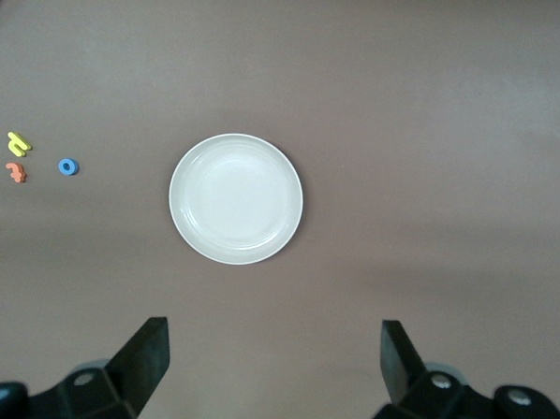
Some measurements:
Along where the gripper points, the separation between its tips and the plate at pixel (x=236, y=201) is 40 cm.
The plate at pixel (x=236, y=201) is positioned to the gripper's left.
